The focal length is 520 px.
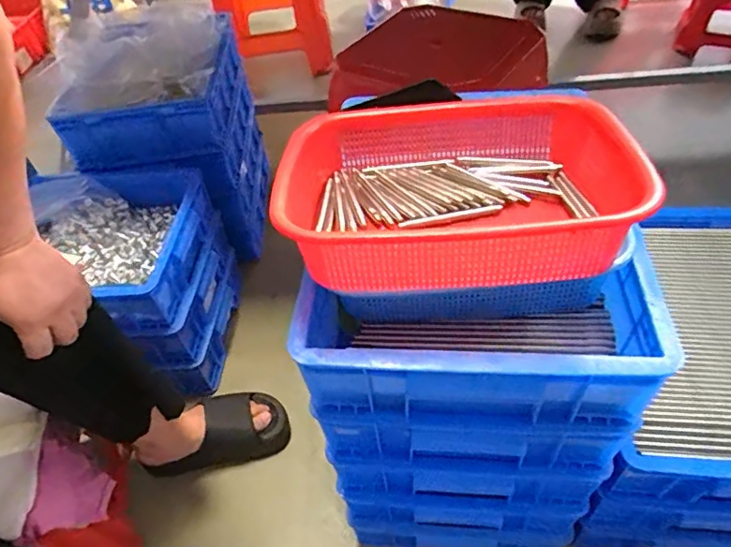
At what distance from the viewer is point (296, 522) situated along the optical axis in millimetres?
827

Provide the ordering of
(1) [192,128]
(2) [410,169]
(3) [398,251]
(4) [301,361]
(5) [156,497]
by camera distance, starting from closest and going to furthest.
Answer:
(3) [398,251] → (4) [301,361] → (2) [410,169] → (5) [156,497] → (1) [192,128]

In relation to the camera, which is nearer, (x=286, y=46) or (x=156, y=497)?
(x=156, y=497)

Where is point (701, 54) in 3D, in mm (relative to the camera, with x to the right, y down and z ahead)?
(1298, -846, 2003)

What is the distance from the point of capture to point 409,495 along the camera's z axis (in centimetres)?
61.3

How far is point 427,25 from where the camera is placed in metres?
0.917

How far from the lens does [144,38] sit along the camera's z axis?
1064mm

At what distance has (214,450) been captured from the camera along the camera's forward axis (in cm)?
88.2

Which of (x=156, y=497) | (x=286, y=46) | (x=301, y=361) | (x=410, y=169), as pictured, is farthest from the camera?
(x=286, y=46)

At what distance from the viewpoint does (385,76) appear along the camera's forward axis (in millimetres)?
798

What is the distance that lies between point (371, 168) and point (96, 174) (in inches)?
26.91

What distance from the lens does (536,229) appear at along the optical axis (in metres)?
0.351

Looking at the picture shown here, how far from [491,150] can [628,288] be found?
0.186 meters

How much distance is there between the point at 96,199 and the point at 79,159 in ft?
0.267

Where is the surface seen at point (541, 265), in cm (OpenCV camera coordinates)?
(13.0, -0.6, 38.4)

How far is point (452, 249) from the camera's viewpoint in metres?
0.373

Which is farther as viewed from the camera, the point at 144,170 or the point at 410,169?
the point at 144,170

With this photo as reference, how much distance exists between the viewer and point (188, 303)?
34.94 inches

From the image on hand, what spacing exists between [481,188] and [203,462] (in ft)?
2.244

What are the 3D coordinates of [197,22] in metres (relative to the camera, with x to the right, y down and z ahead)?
(-0.355, -0.531, 1.095)

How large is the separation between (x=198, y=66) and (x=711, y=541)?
1.117 m

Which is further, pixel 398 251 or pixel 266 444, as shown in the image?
pixel 266 444

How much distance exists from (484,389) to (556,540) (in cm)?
39.4
